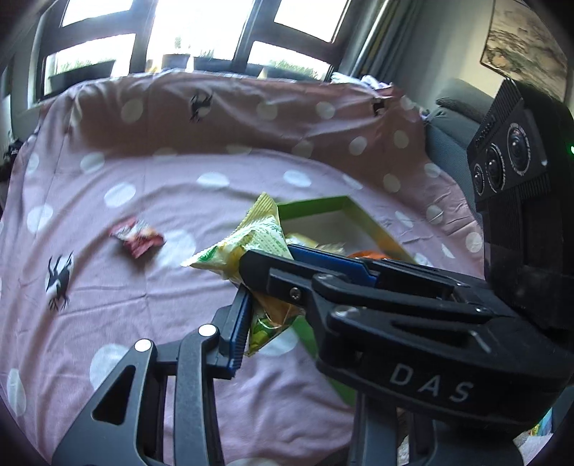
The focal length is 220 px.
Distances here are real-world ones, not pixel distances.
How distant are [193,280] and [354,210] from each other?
0.297m

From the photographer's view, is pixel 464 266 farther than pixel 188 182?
Yes

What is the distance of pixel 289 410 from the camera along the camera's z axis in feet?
0.584

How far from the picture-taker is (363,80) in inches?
33.35

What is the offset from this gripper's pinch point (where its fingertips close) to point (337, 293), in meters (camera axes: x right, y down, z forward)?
(0.015, -0.017, -0.066)

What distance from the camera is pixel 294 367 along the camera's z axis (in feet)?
0.718

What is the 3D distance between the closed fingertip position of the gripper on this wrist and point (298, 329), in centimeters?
14.5

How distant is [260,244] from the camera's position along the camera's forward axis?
0.118 meters

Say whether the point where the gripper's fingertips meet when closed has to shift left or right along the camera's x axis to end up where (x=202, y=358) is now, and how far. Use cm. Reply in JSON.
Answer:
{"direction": "left", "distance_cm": 2.8}

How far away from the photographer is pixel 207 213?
0.370m

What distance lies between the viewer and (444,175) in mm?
674

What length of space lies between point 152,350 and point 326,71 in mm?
1753

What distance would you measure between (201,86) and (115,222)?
1.515ft

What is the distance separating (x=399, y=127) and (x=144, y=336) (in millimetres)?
941

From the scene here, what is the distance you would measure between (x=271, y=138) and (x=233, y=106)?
151 millimetres

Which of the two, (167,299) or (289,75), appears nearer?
(167,299)

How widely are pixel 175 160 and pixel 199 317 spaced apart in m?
0.398

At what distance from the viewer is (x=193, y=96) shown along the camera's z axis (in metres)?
0.485

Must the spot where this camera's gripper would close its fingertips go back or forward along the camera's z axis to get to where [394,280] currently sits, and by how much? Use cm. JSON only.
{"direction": "back", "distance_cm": 2.6}

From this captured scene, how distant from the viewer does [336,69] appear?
1235mm

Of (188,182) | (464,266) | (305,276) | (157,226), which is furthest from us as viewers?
(464,266)

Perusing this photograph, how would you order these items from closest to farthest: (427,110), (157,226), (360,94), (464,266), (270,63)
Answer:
(157,226) → (464,266) → (360,94) → (427,110) → (270,63)

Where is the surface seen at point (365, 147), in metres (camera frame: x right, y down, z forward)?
(0.272, -0.304, 0.698)

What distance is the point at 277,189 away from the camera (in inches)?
18.87

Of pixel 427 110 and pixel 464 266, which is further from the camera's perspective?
pixel 427 110

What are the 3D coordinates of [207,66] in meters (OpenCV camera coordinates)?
(-0.472, -0.986, 0.949)

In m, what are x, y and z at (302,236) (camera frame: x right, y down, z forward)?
(0.026, 0.003, 0.384)
